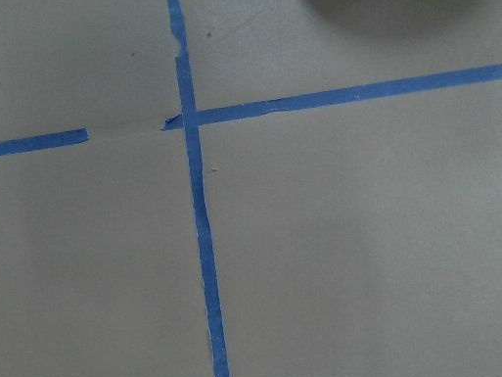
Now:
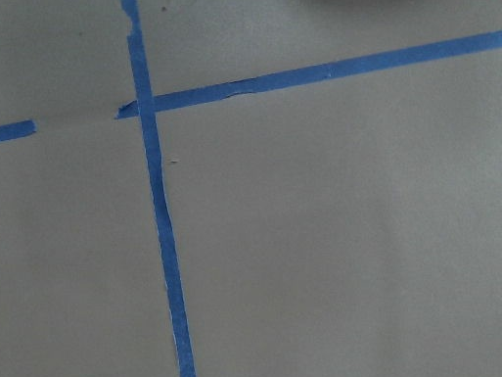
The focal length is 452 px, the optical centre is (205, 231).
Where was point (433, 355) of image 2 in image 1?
[453, 357]
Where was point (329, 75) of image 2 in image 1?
[357, 97]
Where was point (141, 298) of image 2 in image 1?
[179, 295]
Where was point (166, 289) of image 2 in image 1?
[203, 287]
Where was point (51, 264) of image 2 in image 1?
[96, 261]
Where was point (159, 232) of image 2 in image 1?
[198, 234]
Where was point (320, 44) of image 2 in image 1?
[349, 69]
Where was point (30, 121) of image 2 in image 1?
[84, 130]
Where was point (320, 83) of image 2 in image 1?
[349, 104]
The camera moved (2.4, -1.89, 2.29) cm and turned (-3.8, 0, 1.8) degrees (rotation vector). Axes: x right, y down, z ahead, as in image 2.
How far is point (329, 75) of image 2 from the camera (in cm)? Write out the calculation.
In image 1: (357, 97)
Lens distortion: small
Without the rotation = (357, 97) rotated by (3.8, 0, -1.8) degrees = (356, 59)
Disparity in x = 356 - 329 = 27 px
Pixels from centre = 356 - 205 = 151 px
Depth = (focal length * move right - pixels from centre * move ahead) / disparity = (452 * 2.4 - 151 * 2.29) / 27 = (1084.8 - 345.79) / 27 = 739.01 / 27 = 27.4 cm
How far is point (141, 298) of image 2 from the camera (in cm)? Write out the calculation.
In image 1: (179, 295)
Lens distortion: small
Without the rotation = (179, 295) rotated by (3.8, 0, -1.8) degrees = (181, 265)
Disparity in x = 181 - 141 = 40 px
Pixels from centre = 181 - 205 = -24 px
Depth = (focal length * move right - pixels from centre * move ahead) / disparity = (452 * 2.4 - (-24) * 2.29) / 40 = (1084.8 - (-54.96)) / 40 = 1139.76 / 40 = 28.5 cm
